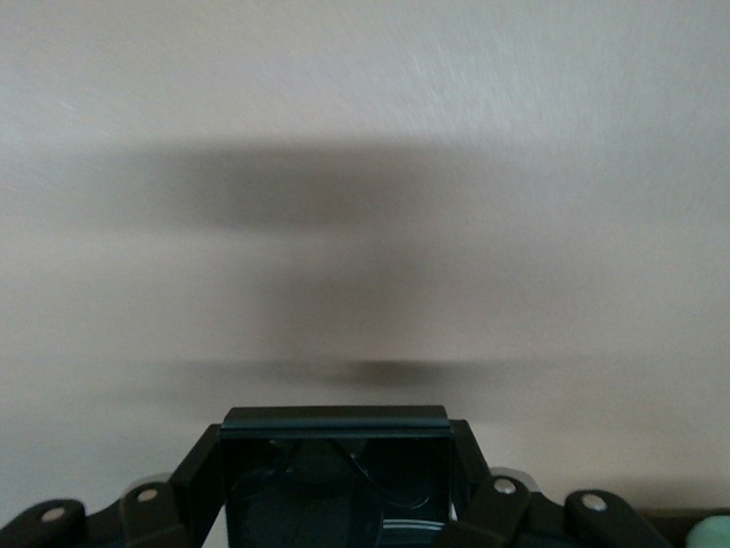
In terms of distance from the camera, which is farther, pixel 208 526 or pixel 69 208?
pixel 69 208

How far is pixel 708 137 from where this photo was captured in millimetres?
155

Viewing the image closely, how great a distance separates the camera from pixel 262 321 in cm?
18.3

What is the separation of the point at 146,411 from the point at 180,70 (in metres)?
0.14

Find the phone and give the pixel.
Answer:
(335, 474)

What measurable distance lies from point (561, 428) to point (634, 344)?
0.05 m

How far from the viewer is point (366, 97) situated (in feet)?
0.52

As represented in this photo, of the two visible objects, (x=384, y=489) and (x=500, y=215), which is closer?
(x=384, y=489)

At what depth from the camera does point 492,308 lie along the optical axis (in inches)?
6.96

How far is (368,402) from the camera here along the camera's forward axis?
19.1 centimetres

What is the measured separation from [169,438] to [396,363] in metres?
0.11

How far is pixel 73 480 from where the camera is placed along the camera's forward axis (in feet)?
0.69

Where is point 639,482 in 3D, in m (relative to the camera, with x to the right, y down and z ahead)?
(0.122, 0.093, 0.196)

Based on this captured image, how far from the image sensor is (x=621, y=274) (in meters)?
0.17

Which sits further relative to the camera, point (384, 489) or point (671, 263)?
point (671, 263)

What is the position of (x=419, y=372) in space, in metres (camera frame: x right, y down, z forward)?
(0.022, 0.041, 0.186)

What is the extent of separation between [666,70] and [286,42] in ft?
0.43

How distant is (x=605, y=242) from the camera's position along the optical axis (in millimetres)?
167
